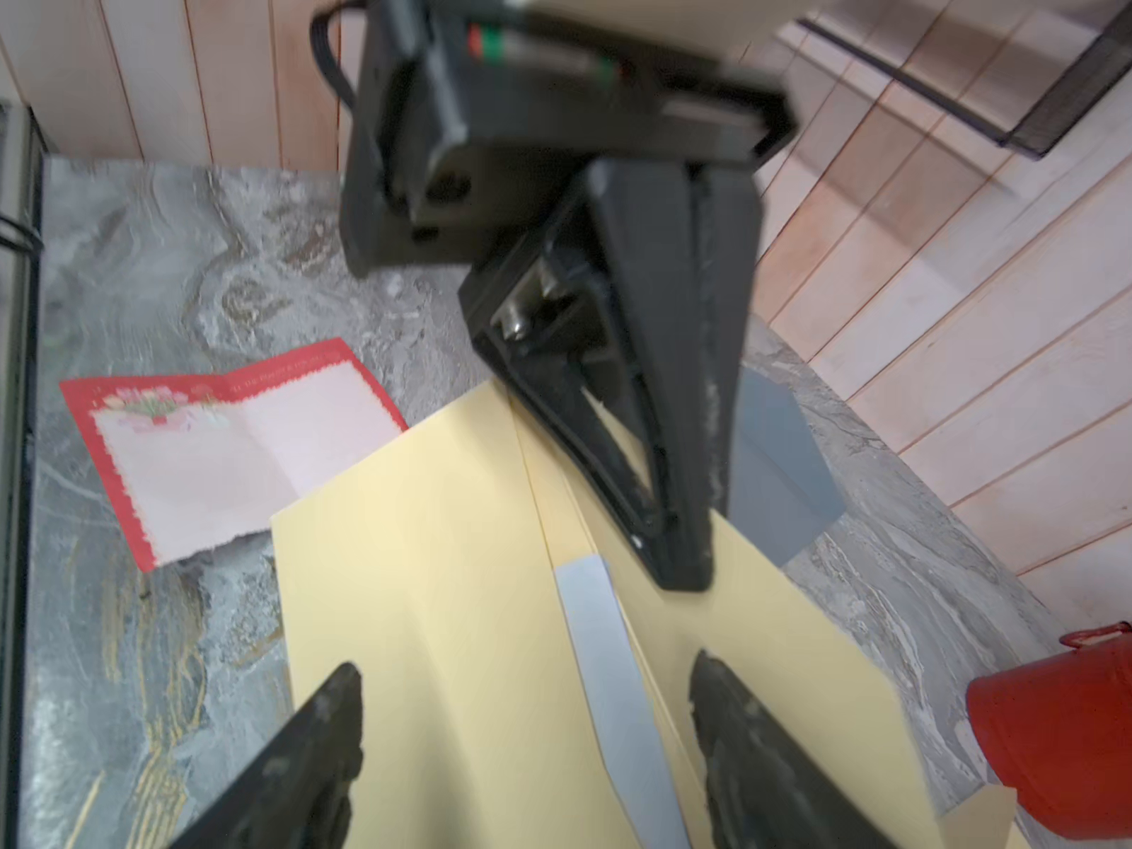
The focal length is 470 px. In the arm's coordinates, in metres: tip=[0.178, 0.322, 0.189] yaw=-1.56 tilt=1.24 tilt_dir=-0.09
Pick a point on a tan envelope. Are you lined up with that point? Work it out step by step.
Tan envelope: pixel (443, 624)
Spot straight below the gripper: (504, 724)
Gap right in the image ≈ -0.017 m
Gap up in the image ≈ 0.024 m
Image right, in the arm's axes = (cos(yaw), sin(yaw)) = (cos(-1.56), sin(-1.56)) = (0.011, -1.000)
Image up, in the arm's axes = (-sin(yaw), cos(yaw)) = (1.000, 0.011)
Move = gap right * image right + gap up * image up = -0.017 * (0.011, -1.000) + 0.024 * (1.000, 0.011) = (0.024, 0.017) m
New position = tip + move = (0.178, 0.322) + (0.024, 0.017) = (0.202, 0.339) m
Length of the move = sqrt(0.024^2 + 0.017^2) = 0.029 m
Lined up (within 0.02 m)? 0.029 >= 0.02, so no
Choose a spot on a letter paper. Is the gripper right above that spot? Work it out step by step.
Letter paper: pixel (213, 454)
Spot straight below the gripper: (504, 724)
Gap right in the image ≈ -0.150 m
Gap up in the image ≈ 0.149 m
Image right, in the arm's axes = (cos(yaw), sin(yaw)) = (cos(-1.56), sin(-1.56)) = (0.011, -1.000)
Image up, in the arm's axes = (-sin(yaw), cos(yaw)) = (1.000, 0.011)
Move = gap right * image right + gap up * image up = -0.150 * (0.011, -1.000) + 0.149 * (1.000, 0.011) = (0.147, 0.152) m
New position = tip + move = (0.178, 0.322) + (0.147, 0.152) = (0.325, 0.474) m
Length of the move = sqrt(0.147^2 + 0.152^2) = 0.211 m
Lined up (within 0.02 m)? 0.211 >= 0.02, so no
